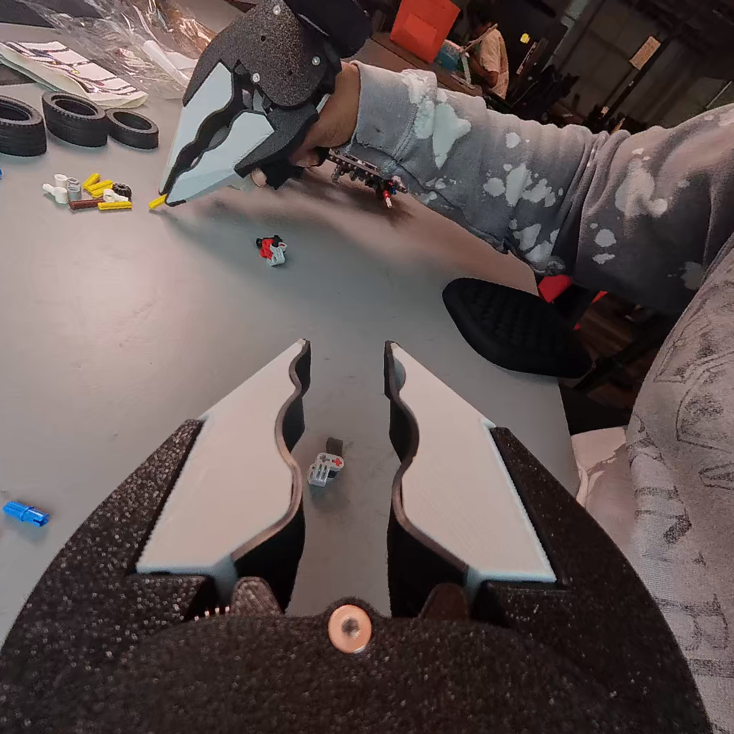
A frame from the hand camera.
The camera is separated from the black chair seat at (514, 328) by 40.0 centimeters.
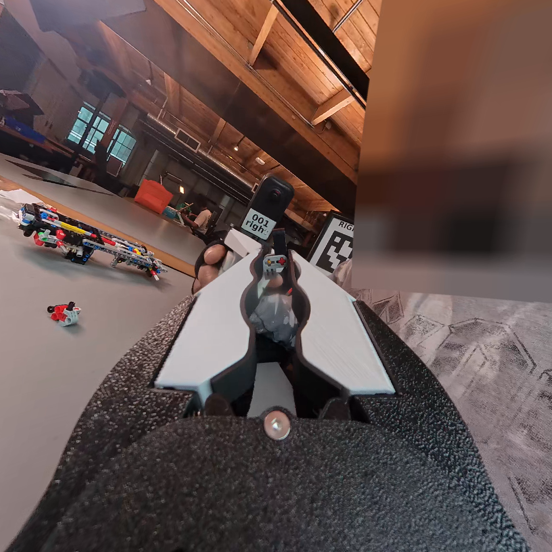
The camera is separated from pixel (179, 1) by 292.2 centimeters.
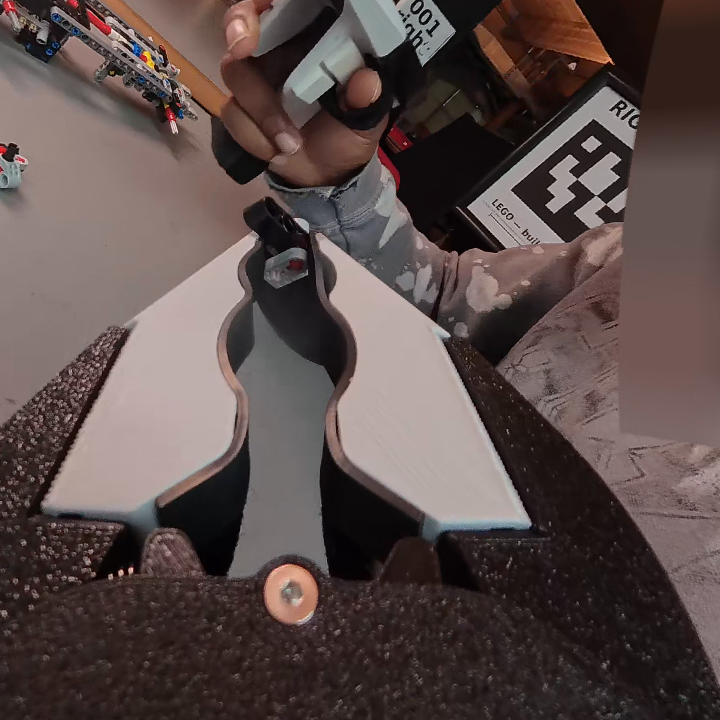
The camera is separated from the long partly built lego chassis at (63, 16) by 28.3 centimeters.
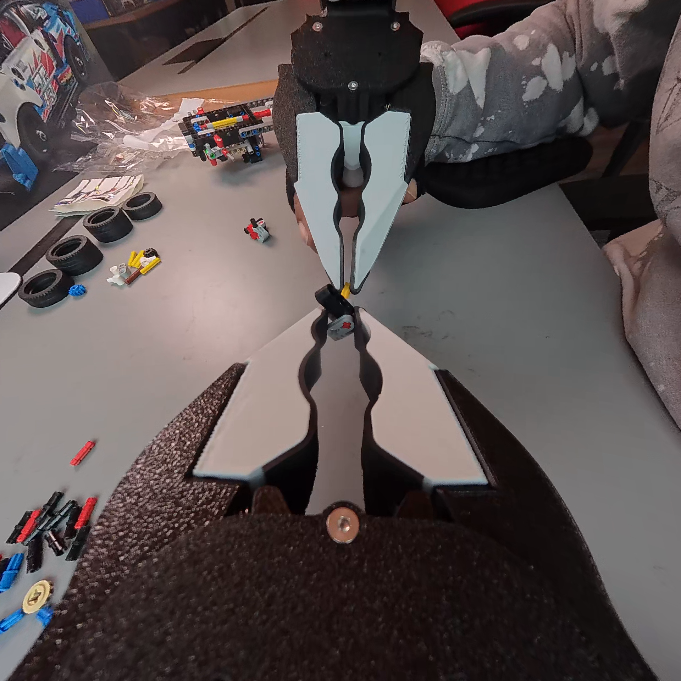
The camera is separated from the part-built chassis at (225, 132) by 36.6 centimeters.
